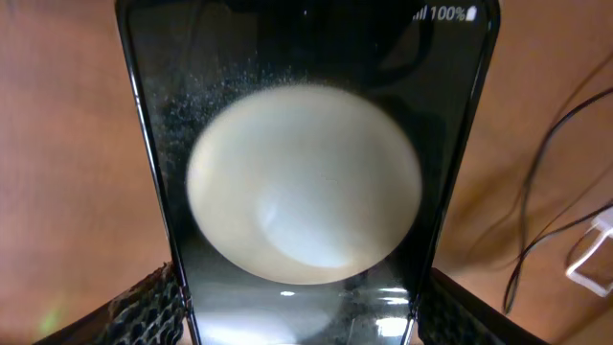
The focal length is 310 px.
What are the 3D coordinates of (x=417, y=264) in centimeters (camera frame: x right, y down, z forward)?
(3.1, 2.6, 8.9)

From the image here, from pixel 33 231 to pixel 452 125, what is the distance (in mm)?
284

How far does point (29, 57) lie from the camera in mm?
171

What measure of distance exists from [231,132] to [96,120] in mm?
173

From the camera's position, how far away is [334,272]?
0.090 meters

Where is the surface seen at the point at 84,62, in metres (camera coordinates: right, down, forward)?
(-0.130, -0.064, 0.179)

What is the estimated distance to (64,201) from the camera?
8.62 inches

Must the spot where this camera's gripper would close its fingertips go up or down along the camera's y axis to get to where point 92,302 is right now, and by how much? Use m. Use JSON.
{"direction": "down", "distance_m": 0.082}

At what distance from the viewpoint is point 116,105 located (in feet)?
0.643

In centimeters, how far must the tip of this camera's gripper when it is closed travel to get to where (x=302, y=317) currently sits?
1.4

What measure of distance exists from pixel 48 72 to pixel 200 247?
0.169 m

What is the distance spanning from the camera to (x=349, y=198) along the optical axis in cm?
7.9

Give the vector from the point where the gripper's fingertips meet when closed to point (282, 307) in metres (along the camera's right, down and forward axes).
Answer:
(-0.007, 0.009, 0.002)

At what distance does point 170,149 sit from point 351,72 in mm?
45

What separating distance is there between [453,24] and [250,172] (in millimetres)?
54

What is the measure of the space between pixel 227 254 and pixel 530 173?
0.384 metres

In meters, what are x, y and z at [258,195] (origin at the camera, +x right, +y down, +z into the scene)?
(-0.012, 0.006, 0.079)

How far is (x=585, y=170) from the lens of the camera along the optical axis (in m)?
0.380

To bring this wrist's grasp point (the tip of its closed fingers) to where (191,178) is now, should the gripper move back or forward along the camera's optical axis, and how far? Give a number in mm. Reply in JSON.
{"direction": "back", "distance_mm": 19}

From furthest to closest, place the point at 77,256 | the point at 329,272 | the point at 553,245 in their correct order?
1. the point at 553,245
2. the point at 77,256
3. the point at 329,272

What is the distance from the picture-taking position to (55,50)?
172mm

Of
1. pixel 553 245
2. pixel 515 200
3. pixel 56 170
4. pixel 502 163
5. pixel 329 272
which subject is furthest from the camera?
pixel 553 245

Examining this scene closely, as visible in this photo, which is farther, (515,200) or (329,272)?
(515,200)

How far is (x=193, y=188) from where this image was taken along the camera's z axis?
0.078 metres

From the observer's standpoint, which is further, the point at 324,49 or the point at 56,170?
the point at 56,170

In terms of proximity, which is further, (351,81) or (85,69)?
(85,69)

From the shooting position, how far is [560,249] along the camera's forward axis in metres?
0.475
